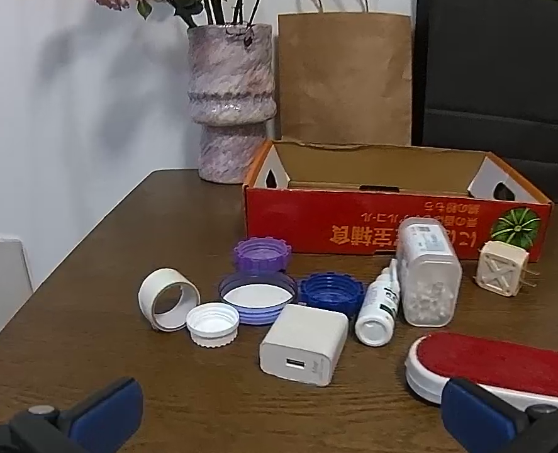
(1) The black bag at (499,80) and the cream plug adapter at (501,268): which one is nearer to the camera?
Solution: the cream plug adapter
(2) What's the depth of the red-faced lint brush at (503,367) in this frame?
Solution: approx. 27 centimeters
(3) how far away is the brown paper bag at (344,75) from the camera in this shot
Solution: approx. 68 centimeters
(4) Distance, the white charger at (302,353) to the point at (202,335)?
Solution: approx. 8 centimeters
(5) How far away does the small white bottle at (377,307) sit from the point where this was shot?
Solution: approx. 34 centimeters
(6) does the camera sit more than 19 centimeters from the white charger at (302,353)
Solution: yes
